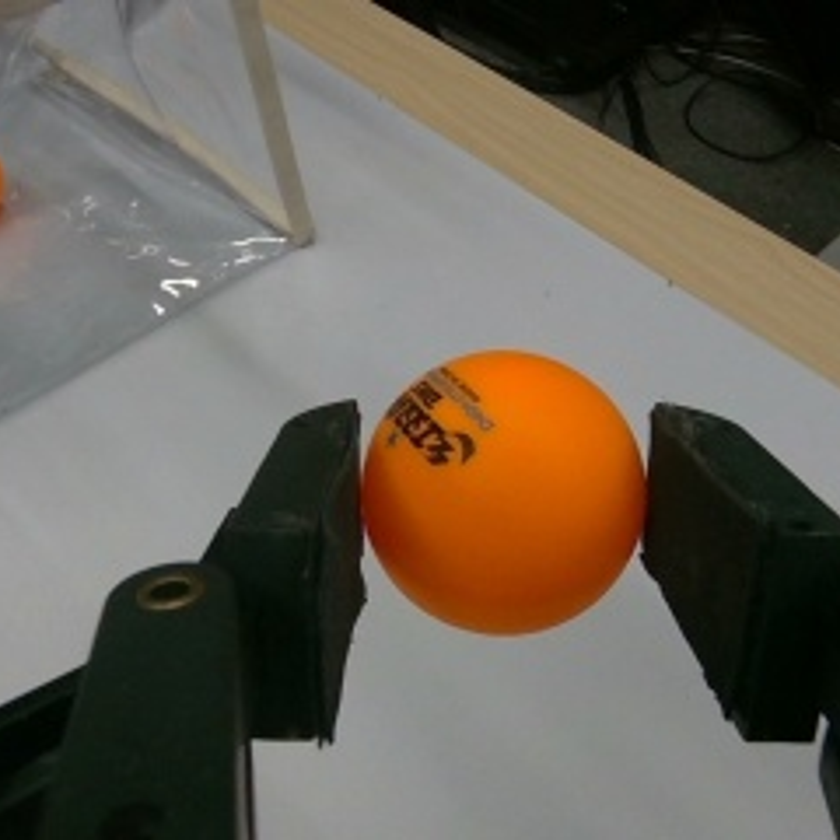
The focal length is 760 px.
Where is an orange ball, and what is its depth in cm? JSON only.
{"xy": [502, 474], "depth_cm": 8.3}
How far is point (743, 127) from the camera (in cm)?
155.5
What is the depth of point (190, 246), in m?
0.35
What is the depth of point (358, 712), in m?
0.23
